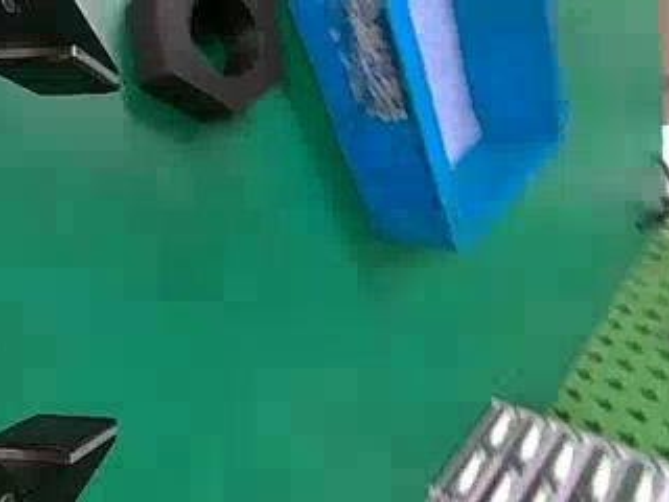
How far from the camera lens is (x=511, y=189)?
1.403ft

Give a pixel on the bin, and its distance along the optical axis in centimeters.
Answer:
(350, 134), 40.3 centimeters

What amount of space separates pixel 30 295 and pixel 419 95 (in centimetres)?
28.7

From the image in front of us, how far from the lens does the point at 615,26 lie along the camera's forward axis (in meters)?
0.821

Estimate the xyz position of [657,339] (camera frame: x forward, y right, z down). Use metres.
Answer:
(0.825, 0.597, 0.164)

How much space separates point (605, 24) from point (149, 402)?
3.017ft

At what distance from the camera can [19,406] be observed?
0.272m

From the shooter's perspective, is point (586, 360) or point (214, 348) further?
point (586, 360)

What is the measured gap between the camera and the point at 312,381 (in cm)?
42.5

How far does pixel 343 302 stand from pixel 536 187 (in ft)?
1.329

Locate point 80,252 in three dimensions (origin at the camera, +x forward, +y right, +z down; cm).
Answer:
(28.7, -16.2, 0.1)

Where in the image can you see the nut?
(162, 53)

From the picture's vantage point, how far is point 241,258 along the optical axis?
1.193ft

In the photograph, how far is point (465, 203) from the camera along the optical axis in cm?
42.4

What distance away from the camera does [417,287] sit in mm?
515

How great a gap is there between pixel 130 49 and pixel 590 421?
2.700 feet

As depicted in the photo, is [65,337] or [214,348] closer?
[65,337]

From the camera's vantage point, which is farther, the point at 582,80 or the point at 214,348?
the point at 582,80

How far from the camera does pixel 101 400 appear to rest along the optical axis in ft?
0.993
